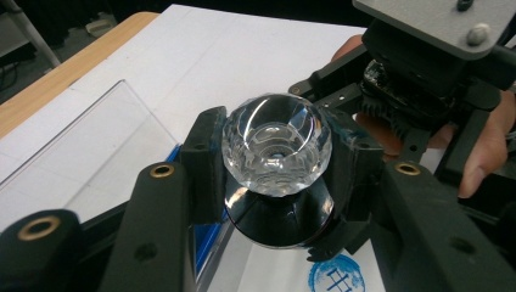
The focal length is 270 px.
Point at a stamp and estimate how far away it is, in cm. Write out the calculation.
Location: (336, 276)
Opposite edges: (309, 273), (360, 273)
Span in the image = 360 - 309 = 51 px
Real span ~ 4.0 cm
Depth = focal length * real span / span in the image = 270 * 4.0 / 51 = 21.2 cm
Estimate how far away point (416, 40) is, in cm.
11.1
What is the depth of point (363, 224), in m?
0.127
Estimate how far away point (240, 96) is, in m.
0.348
